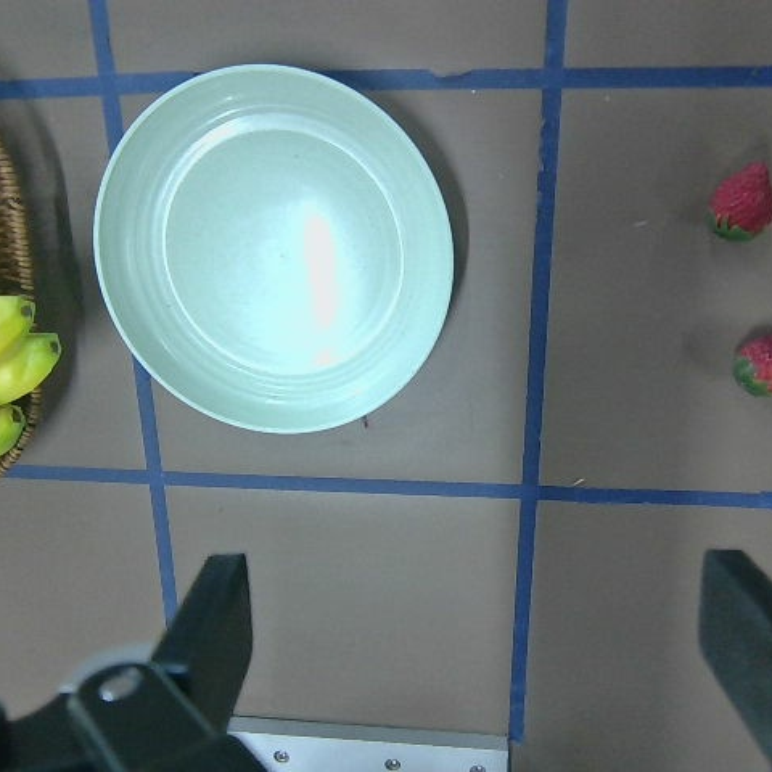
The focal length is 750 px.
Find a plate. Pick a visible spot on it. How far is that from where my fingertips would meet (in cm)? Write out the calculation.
Where the fingertips would meet: at (474, 566), depth: about 15.9 cm
Plate: at (272, 240), depth: about 41.8 cm
Forward = object depth - fingertip depth = 41.8 - 15.9 = 25.9 cm
Right of the fingertips: about -9.3 cm
Down from the fingertips: about -11.9 cm
Distance = sqrt(forward^2 + right^2 + down^2) = sqrt(25.9^2 + (-9.3)^2 + (-11.9)^2) = 30.0 cm
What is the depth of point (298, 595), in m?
0.50
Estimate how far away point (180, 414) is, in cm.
46.4
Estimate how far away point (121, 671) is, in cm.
10.0
